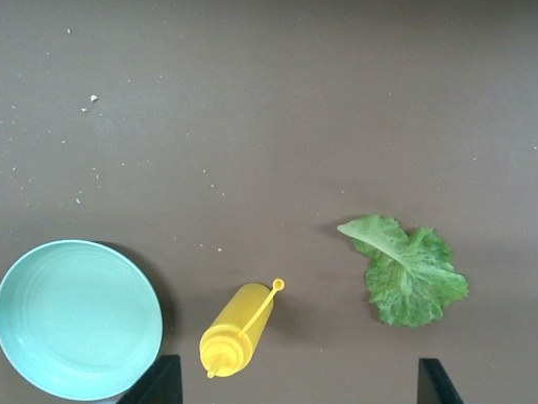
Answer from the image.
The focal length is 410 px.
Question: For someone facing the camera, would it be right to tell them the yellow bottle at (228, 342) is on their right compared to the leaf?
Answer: yes

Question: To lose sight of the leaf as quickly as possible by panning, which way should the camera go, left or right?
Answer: left

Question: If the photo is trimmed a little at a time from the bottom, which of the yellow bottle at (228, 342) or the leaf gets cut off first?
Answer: the yellow bottle

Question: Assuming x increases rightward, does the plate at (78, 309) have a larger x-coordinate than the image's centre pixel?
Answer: no

